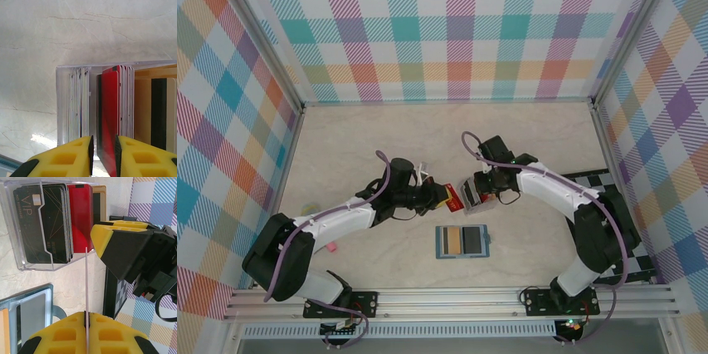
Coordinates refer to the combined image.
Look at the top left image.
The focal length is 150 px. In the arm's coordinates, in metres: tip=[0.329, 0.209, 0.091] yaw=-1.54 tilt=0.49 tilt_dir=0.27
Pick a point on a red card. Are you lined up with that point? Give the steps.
Red card: at (109, 118)
Going straight down, the gripper lands at: (107, 133)
Offset right in the picture ≈ 0.001 m
Offset up in the picture ≈ 0.012 m
Picture right, in the arm's axes = (cos(yaw), sin(yaw)) = (cos(-1.54), sin(-1.54)) = (0.031, -1.000)
Picture up, in the arm's axes = (-sin(yaw), cos(yaw)) = (1.000, 0.031)
Move = offset right · picture right + offset up · picture up = 0.001 · (0.031, -1.000) + 0.012 · (1.000, 0.031) = (0.012, -0.001) m
New position = tip + move = (0.329, 0.209) + (0.012, -0.001) = (0.341, 0.208) m
Length of the move = √(0.012² + (-0.001)²) = 0.012 m
Lined up (within 0.02 m)? 0.012 < 0.02, so yes
